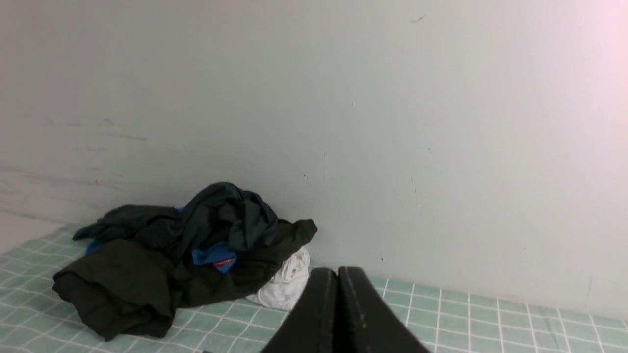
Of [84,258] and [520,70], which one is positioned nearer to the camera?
[520,70]

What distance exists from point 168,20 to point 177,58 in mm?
63

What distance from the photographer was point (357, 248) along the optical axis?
33.09 inches

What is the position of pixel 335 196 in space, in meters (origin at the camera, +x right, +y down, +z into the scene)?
(0.022, 0.021, 0.812)

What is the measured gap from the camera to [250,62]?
29.75 inches

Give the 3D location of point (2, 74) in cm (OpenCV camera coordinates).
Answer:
(-68.2, -23.4, 94.5)

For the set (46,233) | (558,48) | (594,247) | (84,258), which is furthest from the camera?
(46,233)

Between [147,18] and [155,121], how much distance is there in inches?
7.51

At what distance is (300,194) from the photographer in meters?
0.833

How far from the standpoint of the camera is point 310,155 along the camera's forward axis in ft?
2.604

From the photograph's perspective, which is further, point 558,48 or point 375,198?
point 375,198

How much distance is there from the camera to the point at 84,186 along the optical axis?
100.5cm

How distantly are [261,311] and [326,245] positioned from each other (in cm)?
19.0

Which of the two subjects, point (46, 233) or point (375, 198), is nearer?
point (375, 198)

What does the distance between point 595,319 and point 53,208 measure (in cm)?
115.2

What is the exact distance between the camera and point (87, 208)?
3.376ft

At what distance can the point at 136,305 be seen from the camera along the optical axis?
2.308 feet

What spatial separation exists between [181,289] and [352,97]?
1.422ft

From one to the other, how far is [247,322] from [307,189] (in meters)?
0.257

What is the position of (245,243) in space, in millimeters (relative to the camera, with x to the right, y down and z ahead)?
(-135, 102, 766)

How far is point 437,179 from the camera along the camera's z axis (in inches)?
29.12

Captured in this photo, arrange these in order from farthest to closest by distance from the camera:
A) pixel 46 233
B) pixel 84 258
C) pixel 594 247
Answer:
pixel 46 233, pixel 84 258, pixel 594 247

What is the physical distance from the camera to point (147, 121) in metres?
0.875
